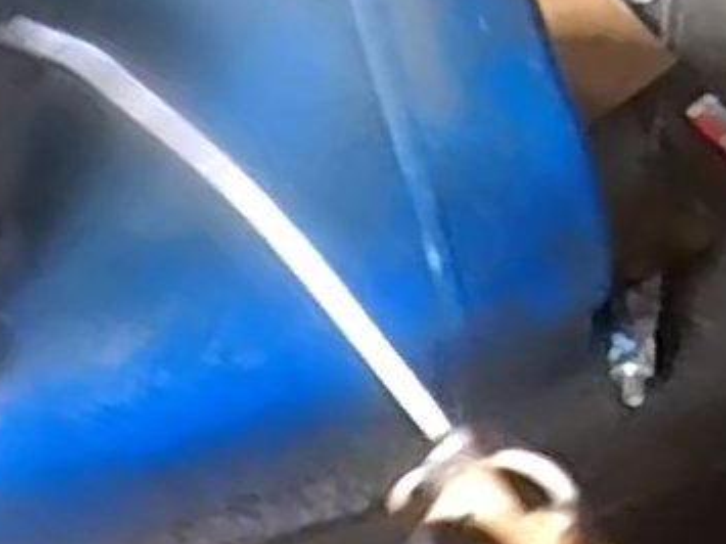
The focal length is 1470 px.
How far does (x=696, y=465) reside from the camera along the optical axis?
132.6 cm

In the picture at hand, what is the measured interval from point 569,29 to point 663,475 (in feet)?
1.737

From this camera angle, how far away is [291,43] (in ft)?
2.284

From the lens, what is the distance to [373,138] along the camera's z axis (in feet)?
2.234

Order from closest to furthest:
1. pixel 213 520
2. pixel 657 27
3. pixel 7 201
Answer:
pixel 7 201, pixel 213 520, pixel 657 27

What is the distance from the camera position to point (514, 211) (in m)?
0.666

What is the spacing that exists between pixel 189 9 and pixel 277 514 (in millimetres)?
300

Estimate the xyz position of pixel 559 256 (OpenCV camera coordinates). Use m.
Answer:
(0.092, -0.007, 0.689)

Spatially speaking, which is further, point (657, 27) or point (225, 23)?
point (657, 27)

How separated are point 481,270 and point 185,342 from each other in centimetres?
13.6

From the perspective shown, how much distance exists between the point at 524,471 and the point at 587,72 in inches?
21.95

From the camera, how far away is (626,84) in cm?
93.9

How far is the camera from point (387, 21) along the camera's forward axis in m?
0.697

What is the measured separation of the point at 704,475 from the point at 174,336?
2.569 ft

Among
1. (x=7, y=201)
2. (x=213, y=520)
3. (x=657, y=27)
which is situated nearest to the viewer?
(x=7, y=201)

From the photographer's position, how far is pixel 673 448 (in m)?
1.334

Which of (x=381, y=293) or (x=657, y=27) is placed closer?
(x=381, y=293)

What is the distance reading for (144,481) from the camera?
0.745m

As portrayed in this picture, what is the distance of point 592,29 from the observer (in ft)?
3.138

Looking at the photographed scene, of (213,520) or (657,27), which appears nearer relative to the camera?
(213,520)

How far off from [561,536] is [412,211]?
0.913ft

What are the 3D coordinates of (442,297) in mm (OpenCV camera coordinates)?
(37, 12, 676)

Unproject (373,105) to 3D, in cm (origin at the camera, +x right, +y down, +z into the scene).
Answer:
(0.5, -7.5, 68.1)
